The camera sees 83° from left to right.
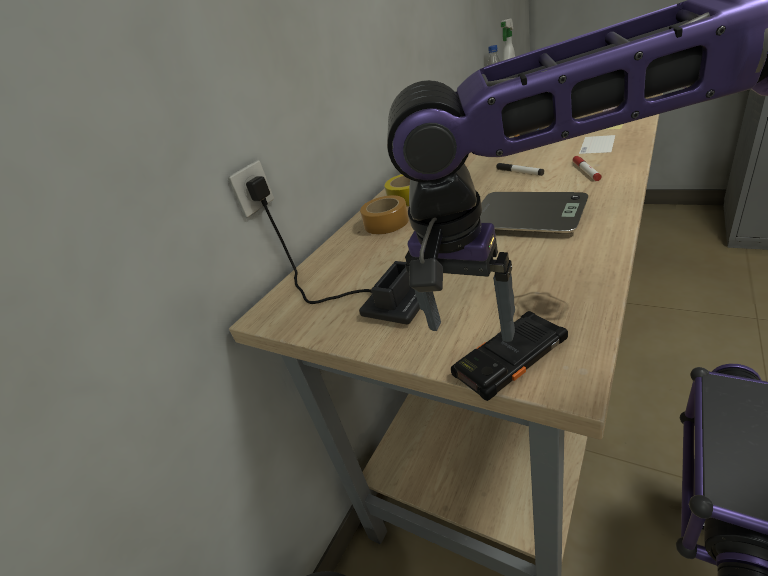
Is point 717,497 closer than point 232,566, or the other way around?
point 717,497

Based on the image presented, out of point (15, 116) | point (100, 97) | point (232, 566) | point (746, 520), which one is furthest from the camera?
point (232, 566)

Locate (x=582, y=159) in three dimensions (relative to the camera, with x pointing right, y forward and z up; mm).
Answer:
(490, 1071, 317)

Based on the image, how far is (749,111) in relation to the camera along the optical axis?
196.5 centimetres

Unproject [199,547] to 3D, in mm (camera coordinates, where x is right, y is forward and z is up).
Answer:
(-362, 852, -509)

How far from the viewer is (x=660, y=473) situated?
129.4 centimetres

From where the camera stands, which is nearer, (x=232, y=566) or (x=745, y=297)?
(x=232, y=566)

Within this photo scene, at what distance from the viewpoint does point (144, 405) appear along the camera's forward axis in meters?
0.720

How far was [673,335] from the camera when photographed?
5.602 ft

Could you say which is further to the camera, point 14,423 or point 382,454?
point 382,454

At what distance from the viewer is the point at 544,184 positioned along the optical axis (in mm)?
1041

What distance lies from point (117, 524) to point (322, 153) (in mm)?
822

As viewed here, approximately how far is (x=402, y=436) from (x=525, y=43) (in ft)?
6.953

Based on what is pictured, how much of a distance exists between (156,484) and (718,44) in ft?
3.036

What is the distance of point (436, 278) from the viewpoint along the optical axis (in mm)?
360

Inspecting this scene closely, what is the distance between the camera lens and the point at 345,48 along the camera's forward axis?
1.049 m

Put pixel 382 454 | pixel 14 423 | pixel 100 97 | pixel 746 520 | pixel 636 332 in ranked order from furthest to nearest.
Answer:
pixel 636 332
pixel 382 454
pixel 746 520
pixel 100 97
pixel 14 423

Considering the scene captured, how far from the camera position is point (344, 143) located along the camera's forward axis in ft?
3.575

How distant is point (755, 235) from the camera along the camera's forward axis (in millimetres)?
1976

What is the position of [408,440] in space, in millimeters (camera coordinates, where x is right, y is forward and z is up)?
(73, 1288, -453)

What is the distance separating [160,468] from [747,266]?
2364 millimetres

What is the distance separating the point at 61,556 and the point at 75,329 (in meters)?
0.338

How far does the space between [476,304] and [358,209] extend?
556 mm
